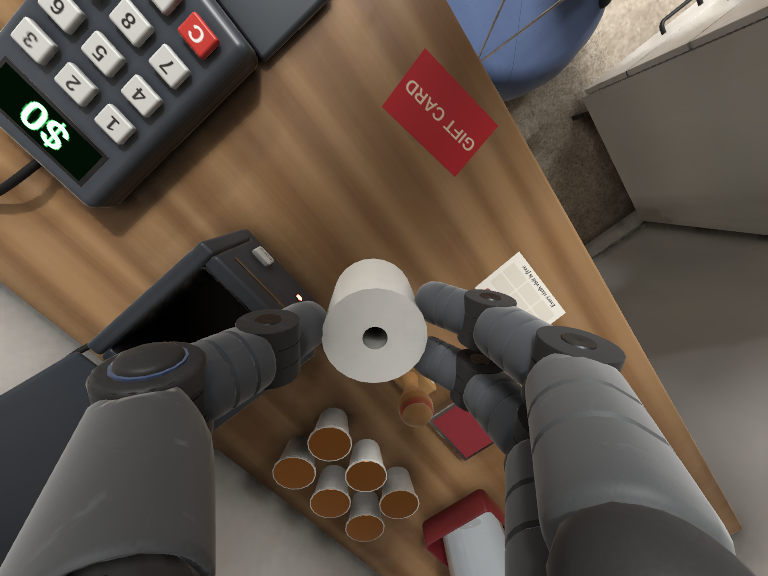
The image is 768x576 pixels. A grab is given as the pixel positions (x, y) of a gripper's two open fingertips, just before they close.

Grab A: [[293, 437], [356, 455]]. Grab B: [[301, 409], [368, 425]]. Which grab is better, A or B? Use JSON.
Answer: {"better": "B", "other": "slips"}

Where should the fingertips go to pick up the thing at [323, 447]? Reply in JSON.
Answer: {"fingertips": [[303, 421], [362, 427]]}

